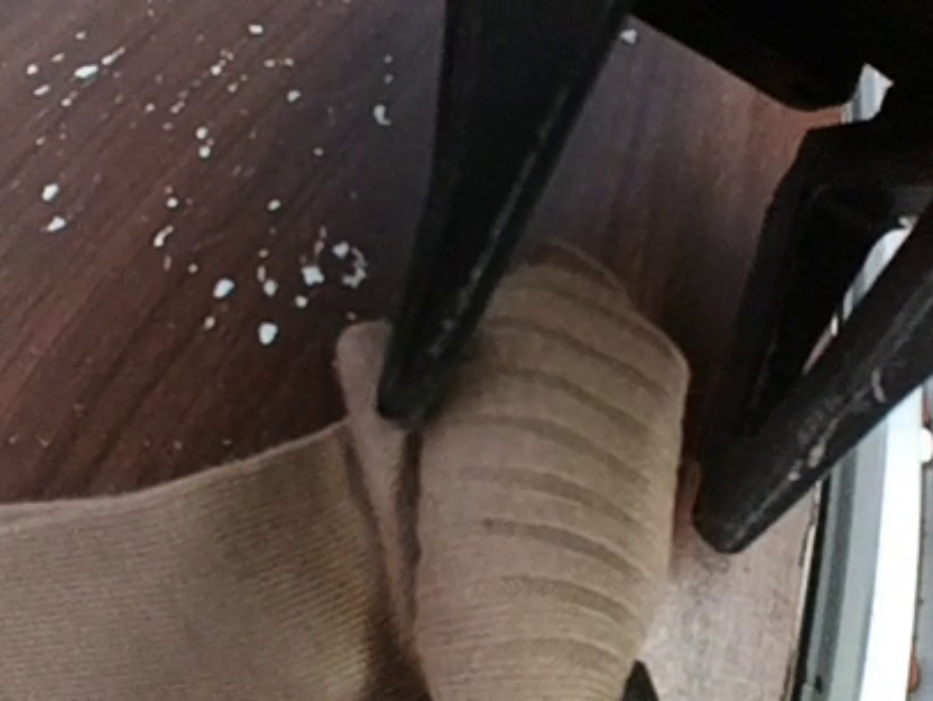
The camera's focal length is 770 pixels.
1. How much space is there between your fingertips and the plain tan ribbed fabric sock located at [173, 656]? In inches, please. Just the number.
2.0
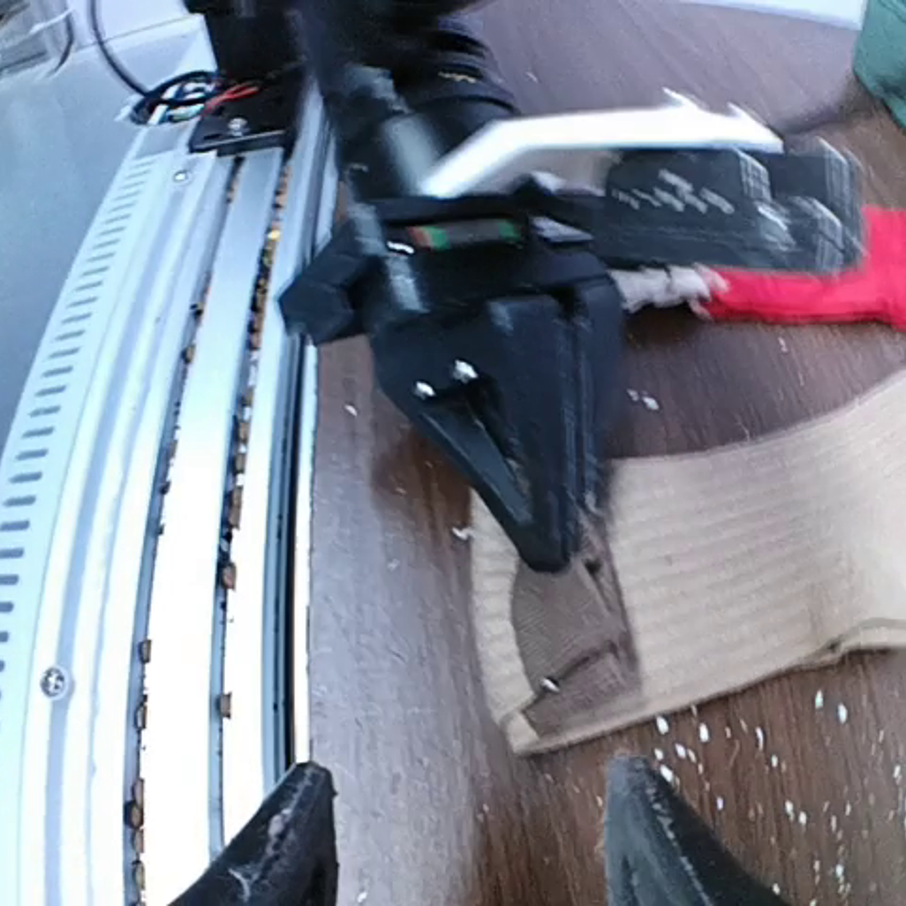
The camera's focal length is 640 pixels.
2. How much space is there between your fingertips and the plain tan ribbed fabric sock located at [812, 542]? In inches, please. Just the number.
6.3
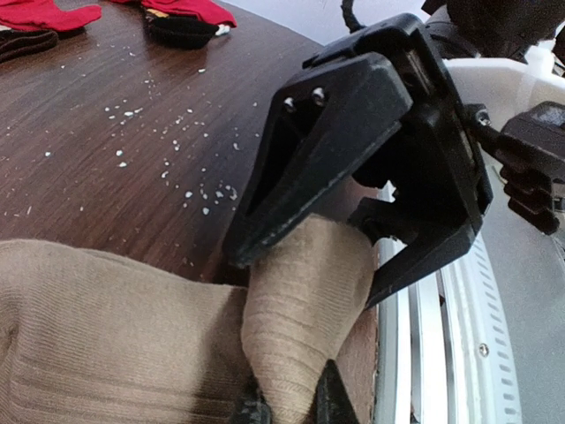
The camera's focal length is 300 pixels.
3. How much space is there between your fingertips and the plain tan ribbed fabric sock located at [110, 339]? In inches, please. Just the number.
2.5
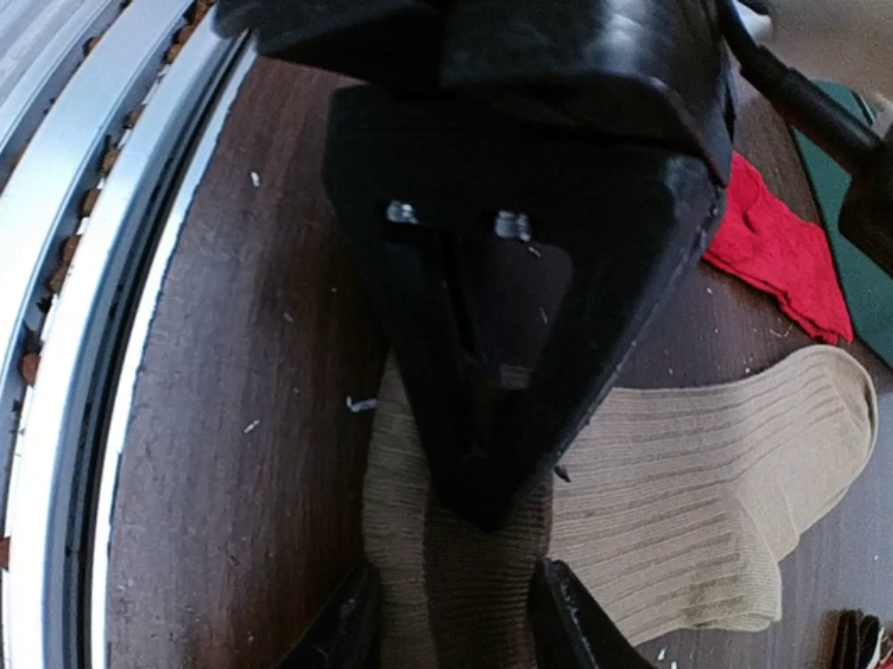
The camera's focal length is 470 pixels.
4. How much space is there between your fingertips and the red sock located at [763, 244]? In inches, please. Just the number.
8.6
